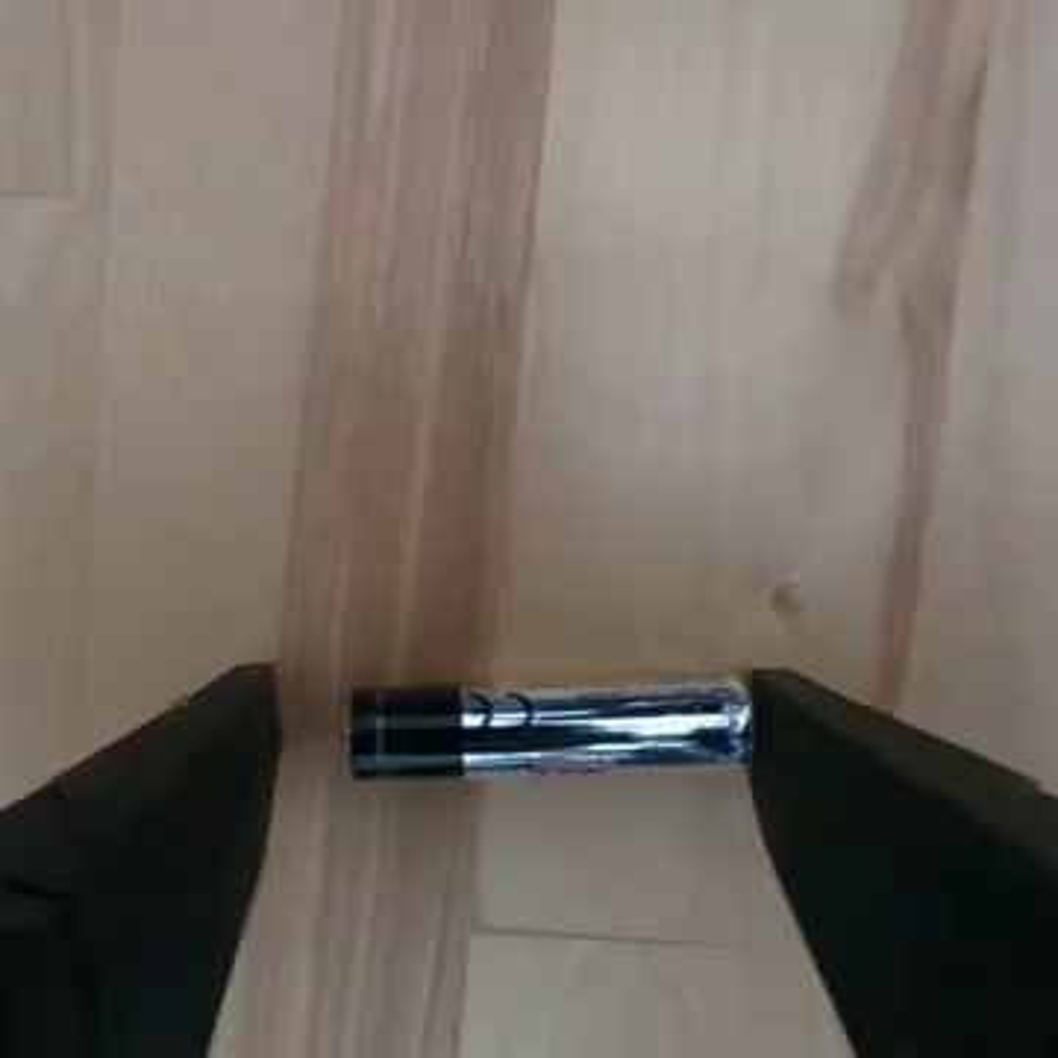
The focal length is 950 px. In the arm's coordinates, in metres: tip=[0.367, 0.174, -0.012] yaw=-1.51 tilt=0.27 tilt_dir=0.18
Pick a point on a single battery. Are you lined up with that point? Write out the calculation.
Single battery: at (548, 730)
Going straight down, the gripper lands at: (524, 696)
Offset right in the picture ≈ 0.002 m
Offset up in the picture ≈ 0.000 m
Picture right, in the arm's axes = (cos(yaw), sin(yaw)) = (cos(-1.51), sin(-1.51)) = (0.061, -0.998)
Picture up, in the arm's axes = (-sin(yaw), cos(yaw)) = (0.998, 0.061)
Move = offset right * picture right + offset up * picture up = 0.002 * (0.061, -0.998) + 0.000 * (0.998, 0.061) = (0.000, -0.002) m
Target = tip + move = (0.367, 0.174) + (0.000, -0.002) = (0.367, 0.172) m
Length of the move = sqrt(0.000^2 + (-0.002)^2) = 0.002 m
Lined up (within 0.02 m)? 0.002 < 0.02, so yes
